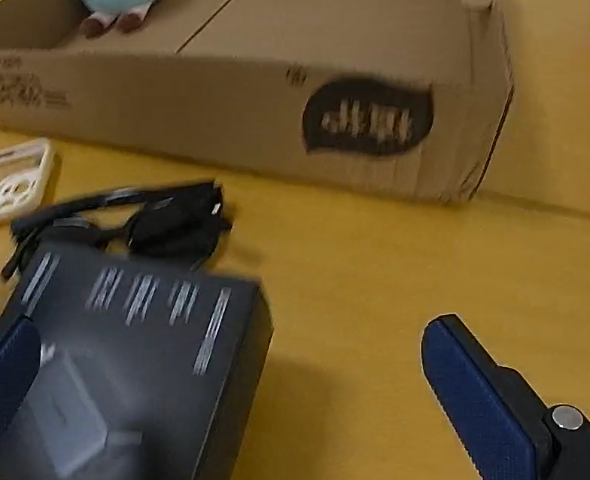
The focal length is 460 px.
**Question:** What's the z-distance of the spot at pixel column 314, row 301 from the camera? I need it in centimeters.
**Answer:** ~23.4 cm

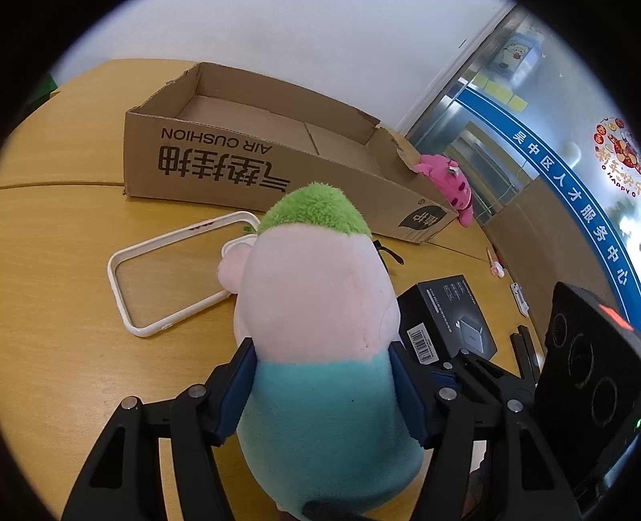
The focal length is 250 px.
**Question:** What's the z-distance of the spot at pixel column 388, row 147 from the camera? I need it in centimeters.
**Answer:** ~48.1 cm

